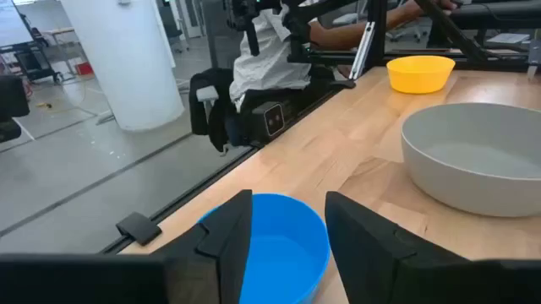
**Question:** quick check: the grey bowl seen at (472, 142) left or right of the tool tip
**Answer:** Right.

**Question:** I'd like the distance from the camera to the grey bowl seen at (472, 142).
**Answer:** 34.7 centimeters.

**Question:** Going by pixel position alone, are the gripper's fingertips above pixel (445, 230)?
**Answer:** Yes.

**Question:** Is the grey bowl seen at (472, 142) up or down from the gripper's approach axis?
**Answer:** Down.

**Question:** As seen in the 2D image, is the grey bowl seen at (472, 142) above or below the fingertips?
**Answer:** Above.

